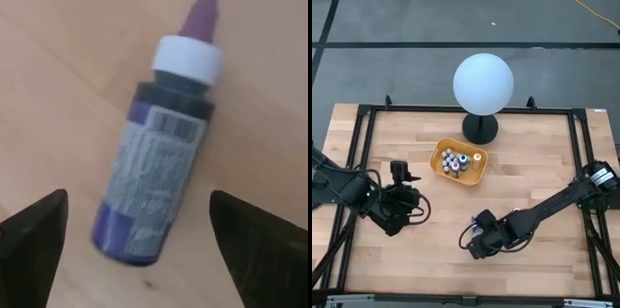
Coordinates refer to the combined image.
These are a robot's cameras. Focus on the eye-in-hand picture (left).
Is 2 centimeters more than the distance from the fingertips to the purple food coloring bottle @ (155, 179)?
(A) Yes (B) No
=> (A)
